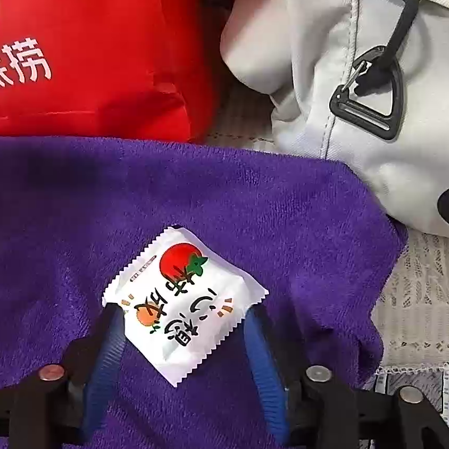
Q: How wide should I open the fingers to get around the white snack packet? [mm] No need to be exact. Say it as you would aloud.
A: fifty-nine millimetres
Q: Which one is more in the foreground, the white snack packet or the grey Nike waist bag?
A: the grey Nike waist bag
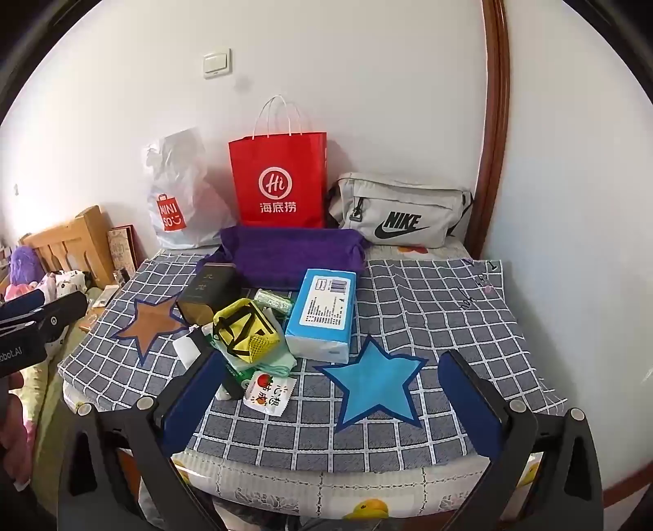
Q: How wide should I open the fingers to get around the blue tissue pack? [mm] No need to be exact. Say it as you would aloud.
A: ninety-one millimetres
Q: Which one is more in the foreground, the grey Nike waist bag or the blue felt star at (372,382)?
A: the blue felt star
